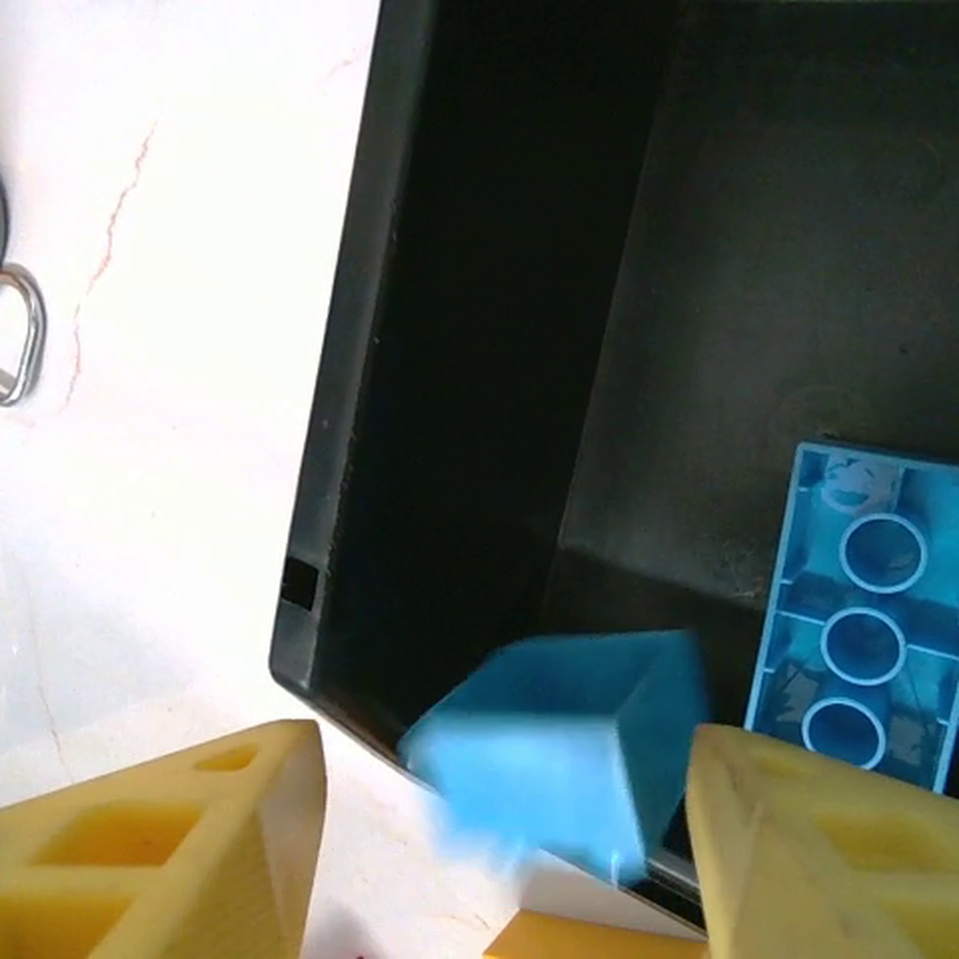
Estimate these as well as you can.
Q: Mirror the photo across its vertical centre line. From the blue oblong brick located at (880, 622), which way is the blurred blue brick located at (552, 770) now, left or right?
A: right
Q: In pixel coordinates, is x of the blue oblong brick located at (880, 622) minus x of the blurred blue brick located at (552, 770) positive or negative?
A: positive
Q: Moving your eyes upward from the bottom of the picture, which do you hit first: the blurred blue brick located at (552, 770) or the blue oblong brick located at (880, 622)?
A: the blurred blue brick
